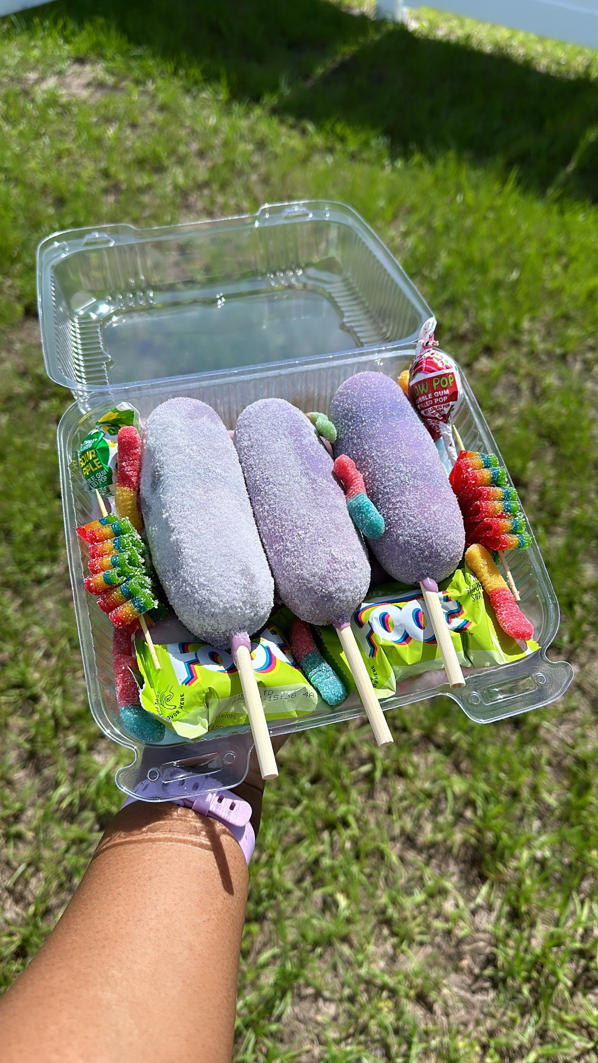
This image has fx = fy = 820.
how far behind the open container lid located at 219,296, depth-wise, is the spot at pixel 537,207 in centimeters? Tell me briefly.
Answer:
Approximately 20.0 centimetres.
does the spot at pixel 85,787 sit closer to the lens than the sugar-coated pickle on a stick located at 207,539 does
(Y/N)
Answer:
N
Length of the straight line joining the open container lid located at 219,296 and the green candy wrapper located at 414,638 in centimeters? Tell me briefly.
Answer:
It's about 31.0 centimetres.
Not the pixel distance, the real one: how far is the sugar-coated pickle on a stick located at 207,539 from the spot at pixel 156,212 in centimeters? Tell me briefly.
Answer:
The distance is about 49.2 centimetres.
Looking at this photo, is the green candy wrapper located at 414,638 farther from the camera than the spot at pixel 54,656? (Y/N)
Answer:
N
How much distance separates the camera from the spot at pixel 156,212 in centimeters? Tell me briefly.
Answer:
That's 72.5 centimetres.
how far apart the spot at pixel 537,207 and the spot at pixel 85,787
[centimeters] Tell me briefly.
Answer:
approx 62.9 centimetres
